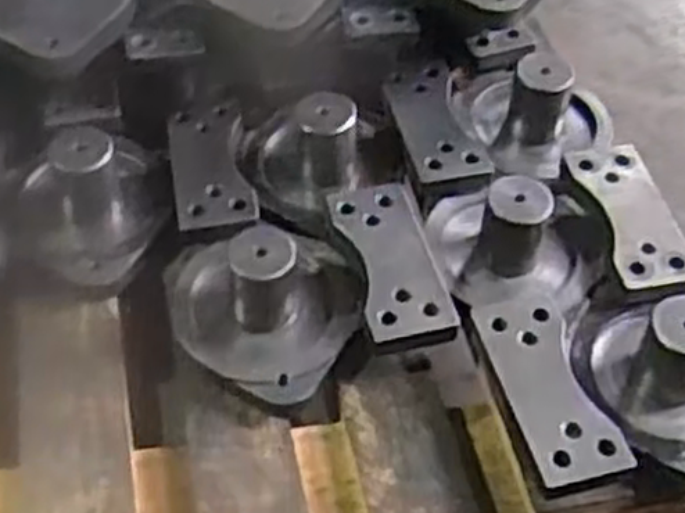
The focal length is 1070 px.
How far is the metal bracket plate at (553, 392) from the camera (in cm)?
73.7
